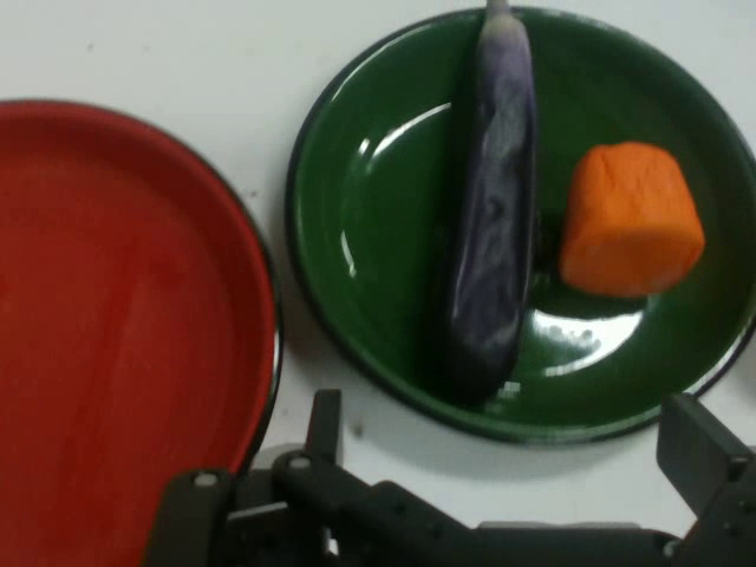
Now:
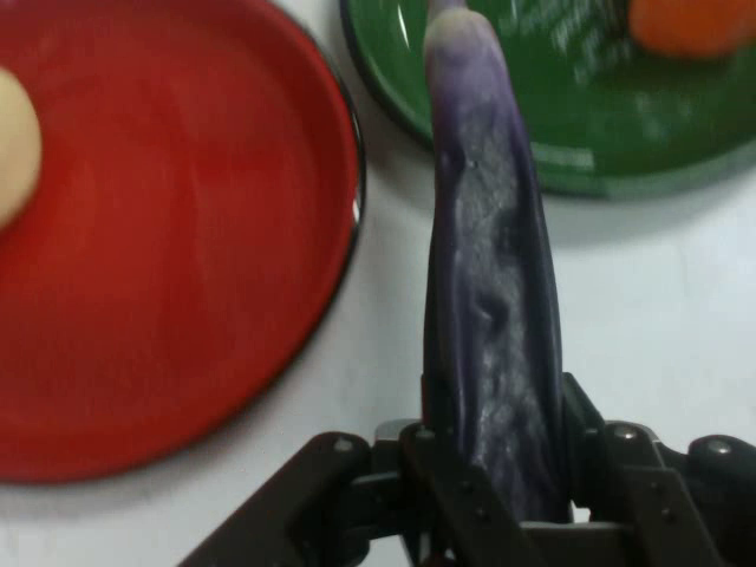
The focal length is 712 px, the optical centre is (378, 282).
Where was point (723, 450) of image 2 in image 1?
out of view
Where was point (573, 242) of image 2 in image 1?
[474, 464]
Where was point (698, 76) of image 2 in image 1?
[612, 316]
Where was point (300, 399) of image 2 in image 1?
out of view
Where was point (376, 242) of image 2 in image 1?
[281, 432]
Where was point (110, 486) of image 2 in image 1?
out of view
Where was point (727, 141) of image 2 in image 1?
[628, 391]
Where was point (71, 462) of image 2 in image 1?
out of view
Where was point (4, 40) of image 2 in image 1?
out of view
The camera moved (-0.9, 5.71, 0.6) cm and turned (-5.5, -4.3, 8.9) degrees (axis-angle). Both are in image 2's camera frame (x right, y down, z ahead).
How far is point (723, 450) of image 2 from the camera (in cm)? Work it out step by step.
Match in image 1: out of view, so can't triangulate
Depth ≈ 14.0 cm
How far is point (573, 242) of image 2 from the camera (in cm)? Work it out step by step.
Match in image 1: (474, 464)
Lens distortion: small
With the camera's turn undone = (474, 464) rotated by (5.5, 4.3, -8.9) degrees = (548, 374)
Disparity in y = 374 − 242 = 132 px
Pixels from centre = 374 − 282 = 92 px
Depth = (focal length × move down − pixels from centre × move ahead) / disparity = (712 × 5.71 − 92 × 0.6) / 132 = (4065.52 − 55.2) / 132 = 4010.32 / 132 = 30.4 cm
